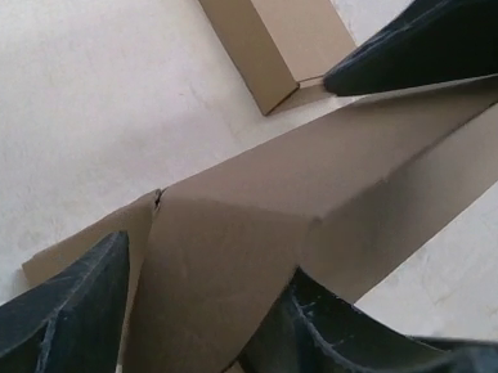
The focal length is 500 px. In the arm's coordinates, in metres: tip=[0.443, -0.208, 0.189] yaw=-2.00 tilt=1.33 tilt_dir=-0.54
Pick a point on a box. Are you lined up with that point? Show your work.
Box: at (277, 23)
Spot straight below the gripper: (190, 246)
Gap right in the picture: about 0.125 m
Gap up in the picture: about 0.238 m
Picture right, in the arm's axes = (cos(yaw), sin(yaw)) = (cos(-2.00), sin(-2.00)) = (-0.416, -0.909)
Picture up, in the arm's axes = (-sin(yaw), cos(yaw)) = (0.909, -0.416)
Move = gap right * picture right + gap up * picture up = 0.125 * (-0.416, -0.909) + 0.238 * (0.909, -0.416) = (0.164, -0.213) m
Goal = tip + move = (0.443, -0.208) + (0.164, -0.213) = (0.607, -0.421) m
Length of the move = sqrt(0.164^2 + (-0.213)^2) = 0.269 m
Lined up (within 0.02 m)? 0.269 >= 0.02, so no
